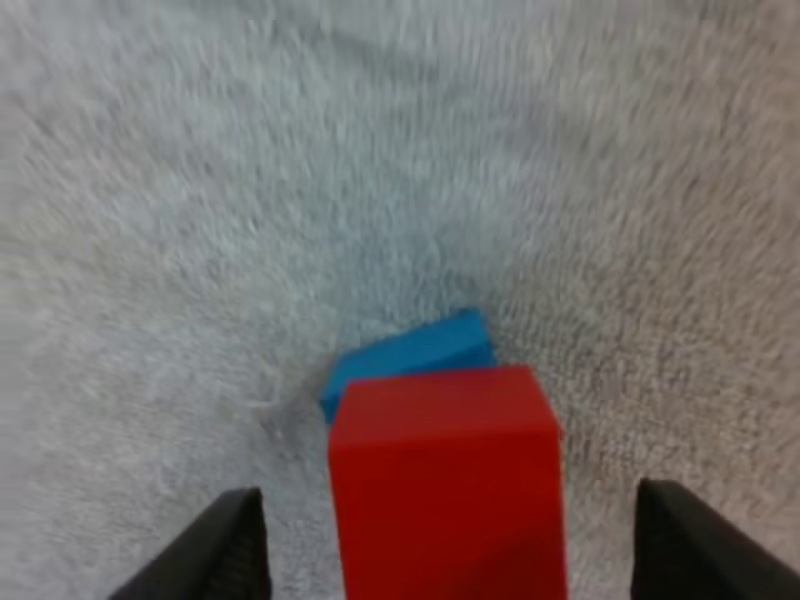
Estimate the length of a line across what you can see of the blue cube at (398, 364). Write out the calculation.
True span ≈ 4.0 cm
Opposite edges: (320, 392), (487, 334)
Span in pixels = √((487 − 320)² + (392 − 334)²) = 177 px
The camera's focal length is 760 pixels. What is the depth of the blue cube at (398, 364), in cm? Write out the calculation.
Depth = focal length × true span ÷ span in pixels = 760 × 4.0 ÷ 177 = 17.2 cm
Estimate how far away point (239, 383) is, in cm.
20.5
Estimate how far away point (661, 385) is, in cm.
20.4
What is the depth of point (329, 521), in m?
0.218
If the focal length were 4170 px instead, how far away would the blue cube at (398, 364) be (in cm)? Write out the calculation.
Depth = focal length × true span ÷ span in pixels = 4170 × 4.0 ÷ 177 = 94.2 cm
